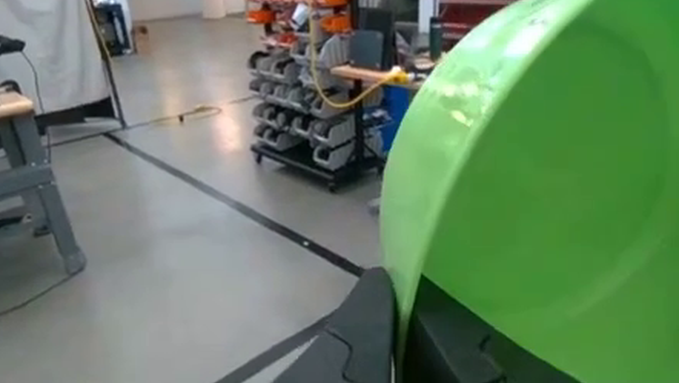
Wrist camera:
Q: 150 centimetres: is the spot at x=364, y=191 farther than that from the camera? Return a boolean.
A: True
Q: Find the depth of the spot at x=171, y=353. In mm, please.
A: Roughly 1861 millimetres from the viewpoint.
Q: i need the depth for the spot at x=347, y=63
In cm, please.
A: Around 285.9 centimetres.
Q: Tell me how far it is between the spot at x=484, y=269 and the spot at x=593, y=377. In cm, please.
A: ~4.3 centimetres
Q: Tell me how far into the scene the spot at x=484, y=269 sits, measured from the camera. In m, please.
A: 0.132 metres.
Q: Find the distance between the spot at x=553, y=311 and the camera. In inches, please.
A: The spot at x=553, y=311 sits about 5.6 inches away.
